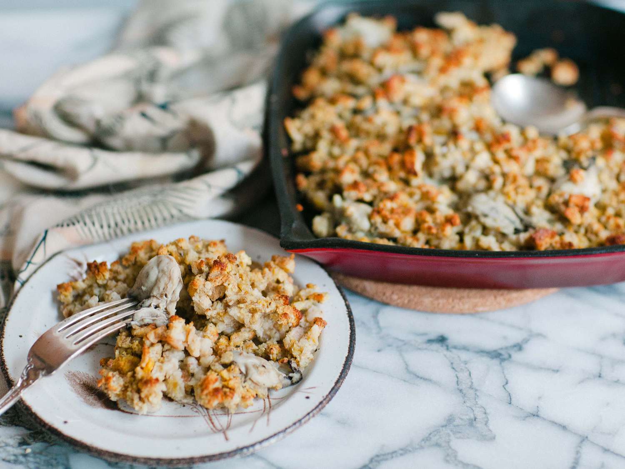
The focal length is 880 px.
**Question:** What's the overall length of the spoon bowl?
(1) 1.2 in
(2) 0.8 in
(3) 1.7 in
(4) 2.4 in
**Answer:** (4)

**Question:** Estimate the distance between the camera and the spoon bowl.
(1) 23.2 in
(2) 6.0 in
(3) 11.8 in
(4) 45.6 in
**Answer:** (1)

**Question:** Find the true width of the fork tine seen at (x=91, y=312).
**Answer:** 0.1 in

